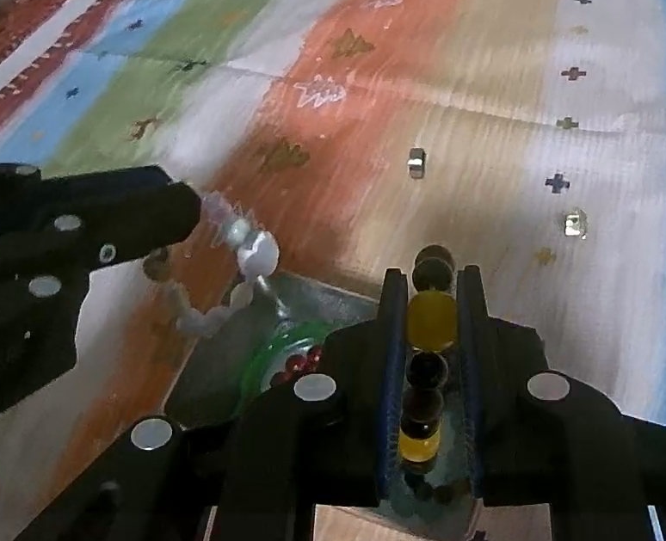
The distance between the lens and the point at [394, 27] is 16.9 inches.
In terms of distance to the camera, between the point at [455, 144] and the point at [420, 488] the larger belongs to the point at [455, 144].
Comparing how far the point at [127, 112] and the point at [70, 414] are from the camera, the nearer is the point at [70, 414].
